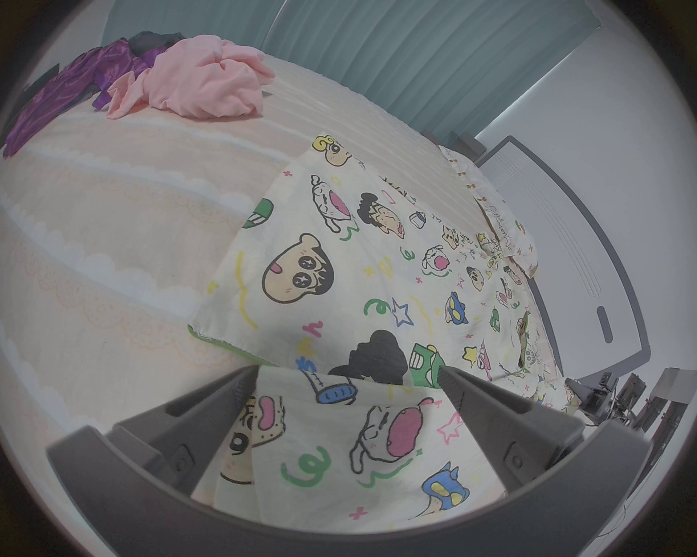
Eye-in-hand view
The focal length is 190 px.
Operator: quick check: the point at (x=382, y=436) or the point at (x=467, y=279) closer to cam? Reply in plain English.
Robot: It looks like the point at (x=382, y=436) is nearer.
Operator: From the camera's point of view, is the point at (x=209, y=280) or the point at (x=417, y=182) farther away? Reply in plain English.
Robot: The point at (x=417, y=182) is deeper.
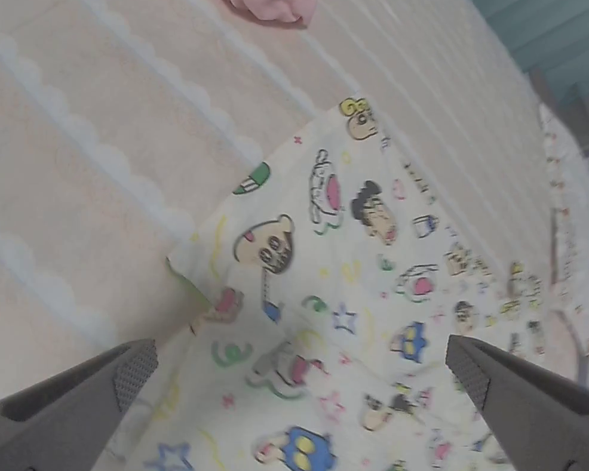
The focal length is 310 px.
Operator: quick check: the point at (x=231, y=184) or the point at (x=462, y=134) closer to cam? Reply in plain English.
Robot: It looks like the point at (x=231, y=184) is nearer.
Operator: From the camera's point of view, is the point at (x=377, y=46) or the point at (x=353, y=393) farther away? Reply in plain English.
Robot: The point at (x=377, y=46) is deeper.
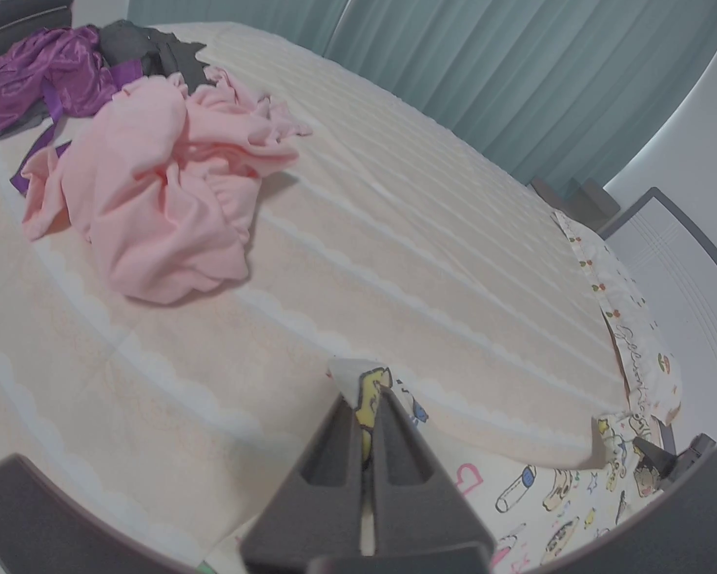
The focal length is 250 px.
Operator: quick check: the point at (x=543, y=314) or the point at (x=375, y=54) closer to cam? Reply in plain English.
Robot: It looks like the point at (x=543, y=314) is nearer.
Operator: From the camera's point of view, is the point at (x=521, y=73) or the point at (x=447, y=418) farther away? Reply in plain English.
Robot: The point at (x=521, y=73) is deeper.
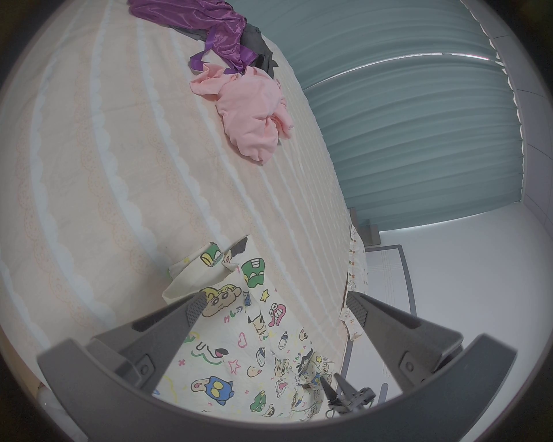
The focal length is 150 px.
Operator: quick check: the point at (x=393, y=167) or the point at (x=148, y=158) closer to cam? Reply in plain English.
Robot: It looks like the point at (x=148, y=158) is nearer.
Operator: From the camera's point of view, is the point at (x=406, y=236) or the point at (x=290, y=100) farther away? Reply in plain English.
Robot: The point at (x=406, y=236) is deeper.
